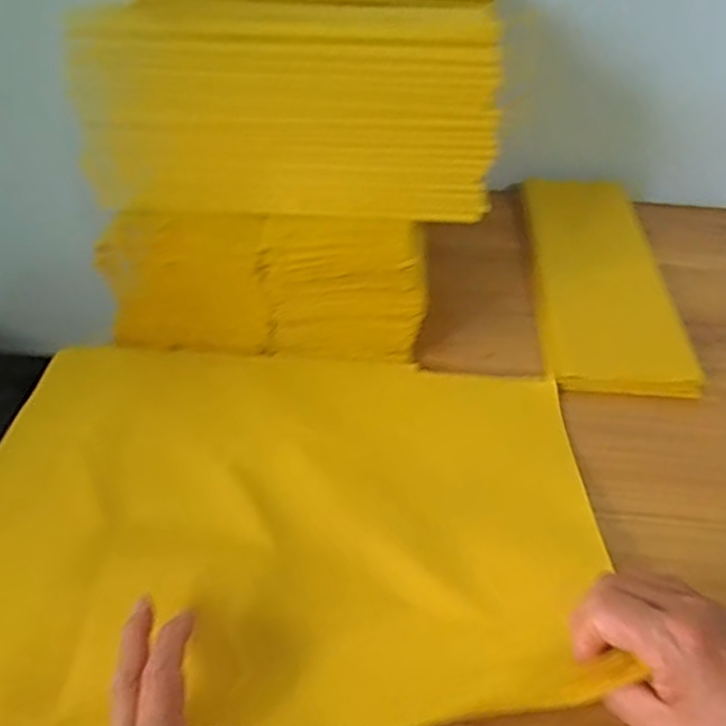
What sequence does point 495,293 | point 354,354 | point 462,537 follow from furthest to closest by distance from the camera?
point 495,293 → point 354,354 → point 462,537

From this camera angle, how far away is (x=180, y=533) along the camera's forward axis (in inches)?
17.33

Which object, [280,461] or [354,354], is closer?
[280,461]

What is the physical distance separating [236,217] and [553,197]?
0.403 m

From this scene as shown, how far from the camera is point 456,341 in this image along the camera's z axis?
60.9 cm

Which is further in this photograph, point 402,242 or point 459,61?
point 402,242

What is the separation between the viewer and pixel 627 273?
644 millimetres

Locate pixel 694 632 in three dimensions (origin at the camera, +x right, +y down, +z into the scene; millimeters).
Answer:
(151, 123, 303)

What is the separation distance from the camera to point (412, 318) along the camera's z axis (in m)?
0.546

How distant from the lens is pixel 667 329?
1.934ft

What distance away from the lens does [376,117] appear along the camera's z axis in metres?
0.489

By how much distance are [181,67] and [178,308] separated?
184mm

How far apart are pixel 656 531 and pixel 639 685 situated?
169 mm

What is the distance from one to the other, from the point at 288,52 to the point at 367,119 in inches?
2.89

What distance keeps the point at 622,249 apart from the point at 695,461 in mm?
249

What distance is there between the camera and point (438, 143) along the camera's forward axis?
0.496 m

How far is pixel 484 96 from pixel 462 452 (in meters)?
0.262

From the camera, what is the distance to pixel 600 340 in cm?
59.0

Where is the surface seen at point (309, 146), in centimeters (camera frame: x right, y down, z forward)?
(-4.1, -16.6, 50.1)

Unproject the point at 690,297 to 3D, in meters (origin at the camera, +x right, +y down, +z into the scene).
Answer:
(0.330, -0.066, 0.663)

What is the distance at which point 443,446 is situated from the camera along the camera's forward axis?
49.9 cm

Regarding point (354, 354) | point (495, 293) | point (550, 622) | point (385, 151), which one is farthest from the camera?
point (495, 293)
